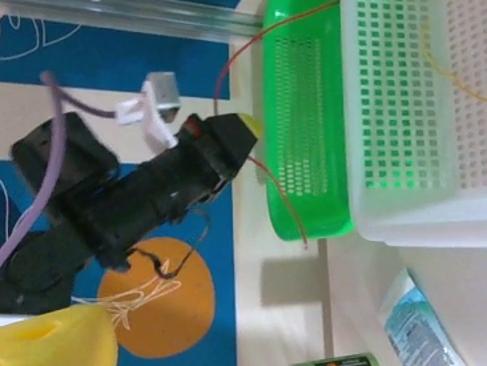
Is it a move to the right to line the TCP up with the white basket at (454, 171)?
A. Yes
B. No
A
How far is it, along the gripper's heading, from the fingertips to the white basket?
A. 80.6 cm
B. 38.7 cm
B
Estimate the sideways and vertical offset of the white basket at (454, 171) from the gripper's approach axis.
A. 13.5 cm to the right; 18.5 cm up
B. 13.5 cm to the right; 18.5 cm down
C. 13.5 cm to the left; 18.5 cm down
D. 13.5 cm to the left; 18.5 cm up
B
